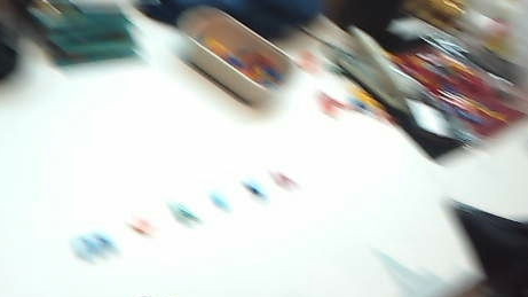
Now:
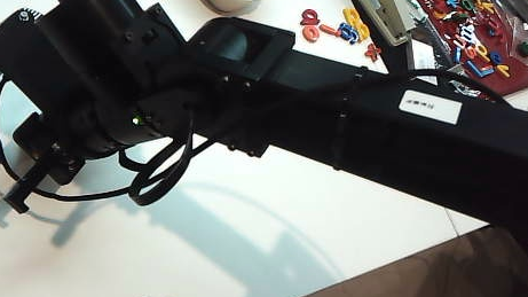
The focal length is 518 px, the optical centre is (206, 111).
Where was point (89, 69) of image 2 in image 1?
moved
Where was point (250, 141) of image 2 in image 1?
moved
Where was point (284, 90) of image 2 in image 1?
moved
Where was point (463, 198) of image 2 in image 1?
moved
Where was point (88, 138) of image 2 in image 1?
moved
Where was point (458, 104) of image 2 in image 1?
moved
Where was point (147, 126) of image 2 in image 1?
moved
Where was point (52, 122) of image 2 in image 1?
moved
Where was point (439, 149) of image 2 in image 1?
moved
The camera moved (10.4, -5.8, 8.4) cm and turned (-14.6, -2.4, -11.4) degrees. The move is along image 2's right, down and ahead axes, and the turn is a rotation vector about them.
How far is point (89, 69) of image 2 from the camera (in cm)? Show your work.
Same point in image 1: it moved, so can't triangulate
Depth by eye ≈ 32.2 cm
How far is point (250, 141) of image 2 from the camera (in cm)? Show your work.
Same point in image 1: it moved, so can't triangulate
Depth by eye ≈ 29.9 cm
